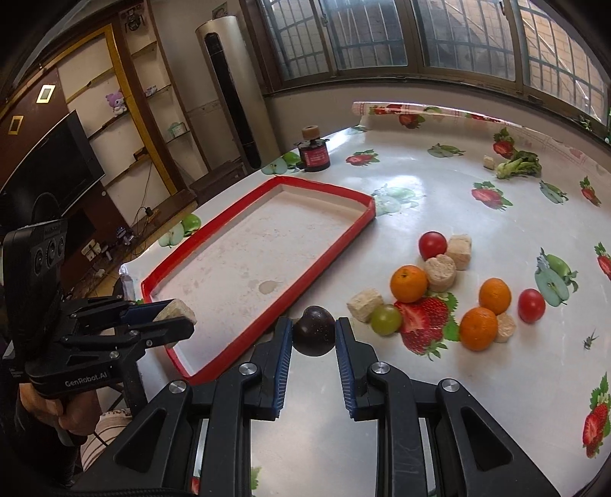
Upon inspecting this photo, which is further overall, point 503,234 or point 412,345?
point 503,234

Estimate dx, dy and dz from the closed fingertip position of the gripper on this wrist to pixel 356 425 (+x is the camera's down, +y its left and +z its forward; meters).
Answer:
(0.088, -0.034, 0.018)

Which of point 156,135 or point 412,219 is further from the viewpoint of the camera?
point 156,135

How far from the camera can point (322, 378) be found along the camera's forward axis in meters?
0.182

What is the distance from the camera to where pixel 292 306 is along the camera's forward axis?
0.241 meters

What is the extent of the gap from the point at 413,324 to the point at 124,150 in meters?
2.234

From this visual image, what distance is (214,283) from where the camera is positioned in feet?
0.945

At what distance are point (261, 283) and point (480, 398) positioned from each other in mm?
254

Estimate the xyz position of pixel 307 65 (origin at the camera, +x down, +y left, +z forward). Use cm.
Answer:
(-170.1, 3.7, 149.8)

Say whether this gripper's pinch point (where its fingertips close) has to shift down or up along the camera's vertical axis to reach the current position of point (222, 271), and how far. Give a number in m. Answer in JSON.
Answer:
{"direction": "up", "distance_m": 0.026}

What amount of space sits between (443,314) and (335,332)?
133mm

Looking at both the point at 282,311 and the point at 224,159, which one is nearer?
the point at 282,311

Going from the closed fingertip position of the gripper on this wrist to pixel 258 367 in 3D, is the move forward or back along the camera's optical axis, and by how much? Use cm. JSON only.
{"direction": "back", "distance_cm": 4.9}

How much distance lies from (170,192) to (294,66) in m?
1.620

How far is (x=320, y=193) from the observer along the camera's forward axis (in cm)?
35.8

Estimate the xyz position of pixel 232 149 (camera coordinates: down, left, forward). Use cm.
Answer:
(-110.6, 76.5, 200.7)

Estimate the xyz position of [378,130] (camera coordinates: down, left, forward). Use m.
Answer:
(-0.372, -0.188, 0.566)

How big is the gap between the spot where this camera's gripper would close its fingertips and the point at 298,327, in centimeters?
1.1

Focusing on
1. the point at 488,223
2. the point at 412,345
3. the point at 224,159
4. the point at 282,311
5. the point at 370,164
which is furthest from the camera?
the point at 224,159

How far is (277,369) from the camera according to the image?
0.270 feet

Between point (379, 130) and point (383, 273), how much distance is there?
1.679 feet

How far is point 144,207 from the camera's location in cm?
168.6

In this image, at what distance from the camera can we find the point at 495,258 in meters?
0.214

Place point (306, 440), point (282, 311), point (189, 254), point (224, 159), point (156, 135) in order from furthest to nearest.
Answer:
point (224, 159)
point (156, 135)
point (189, 254)
point (282, 311)
point (306, 440)

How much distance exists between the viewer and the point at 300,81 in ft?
5.099

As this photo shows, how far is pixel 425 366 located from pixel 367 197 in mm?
216

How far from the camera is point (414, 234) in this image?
27.0cm
